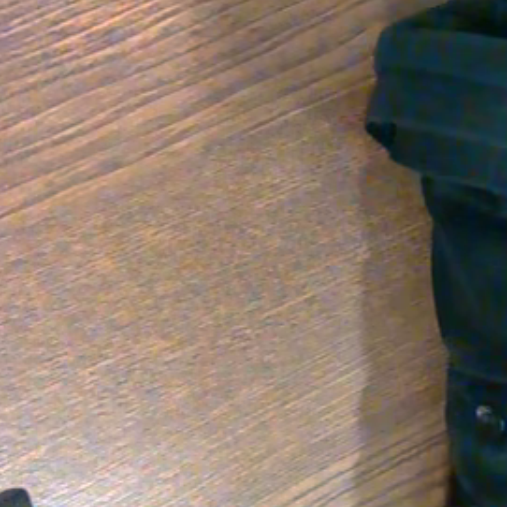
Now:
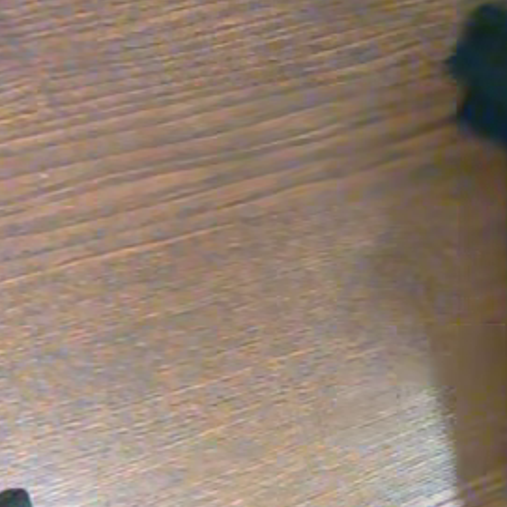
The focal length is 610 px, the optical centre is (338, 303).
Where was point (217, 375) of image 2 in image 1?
[26, 395]
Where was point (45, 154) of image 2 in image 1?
out of view
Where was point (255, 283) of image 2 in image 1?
[46, 295]
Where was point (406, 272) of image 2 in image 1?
[212, 261]
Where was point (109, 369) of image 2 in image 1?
out of view
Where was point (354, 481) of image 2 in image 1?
[199, 485]
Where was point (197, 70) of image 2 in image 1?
out of view
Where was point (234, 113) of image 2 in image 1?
out of view
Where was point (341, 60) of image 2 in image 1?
[92, 44]
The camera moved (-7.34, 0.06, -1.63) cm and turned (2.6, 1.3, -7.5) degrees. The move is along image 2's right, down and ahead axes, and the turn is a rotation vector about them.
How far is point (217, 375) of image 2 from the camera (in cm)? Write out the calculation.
Match in image 1: (26, 395)
Lens distortion: small
Corrected for the turn = (26, 395) rotated by (-2.6, -1.3, 7.5) degrees = (-5, 381)
Shift in x = -5 - 217 = -222 px
Pixels from centre = -5 - 338 = -343 px
Depth = (focal length * move right - pixels from centre * move ahead) / shift = (610 * (-7.34) - (-343) * (-1.63)) / (-222) = (-4477.4 - 559.09) / (-222) = -5036.49 / (-222) = 22.7 cm
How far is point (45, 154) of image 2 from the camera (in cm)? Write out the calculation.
Match in image 1: out of view, so can't triangulate
Depth ≈ 19.9 cm
